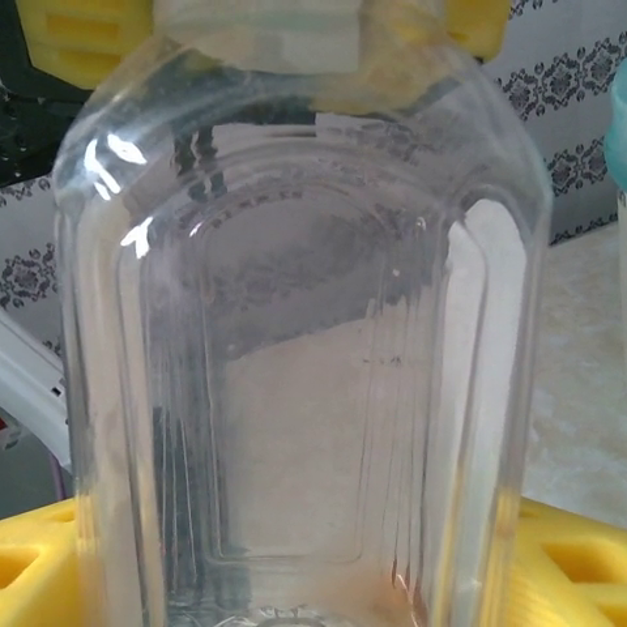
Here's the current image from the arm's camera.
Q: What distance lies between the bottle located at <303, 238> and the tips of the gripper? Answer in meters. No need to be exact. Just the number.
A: 0.06
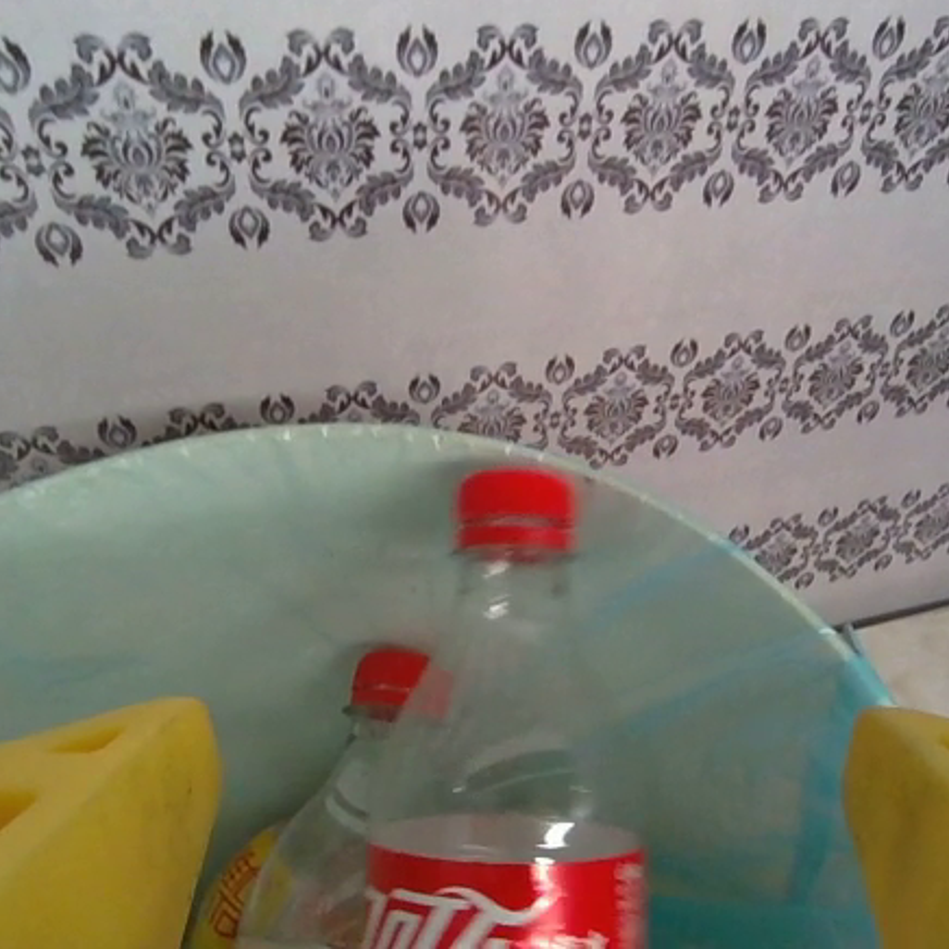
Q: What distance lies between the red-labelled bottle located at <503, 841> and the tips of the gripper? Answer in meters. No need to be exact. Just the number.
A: 0.10
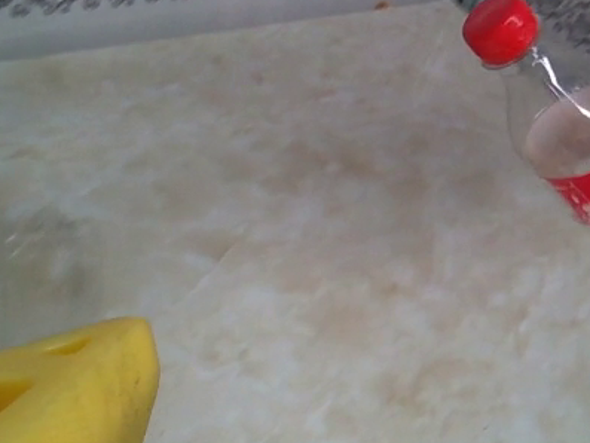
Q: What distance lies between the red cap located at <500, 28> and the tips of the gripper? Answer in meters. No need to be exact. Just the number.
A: 0.18
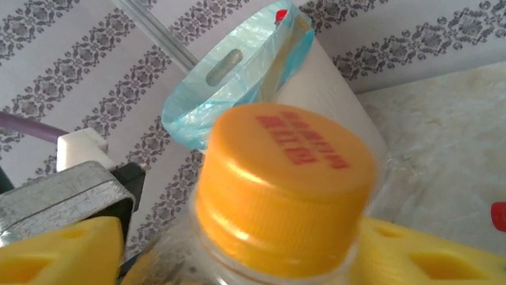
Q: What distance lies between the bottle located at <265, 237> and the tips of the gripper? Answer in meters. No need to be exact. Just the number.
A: 0.03
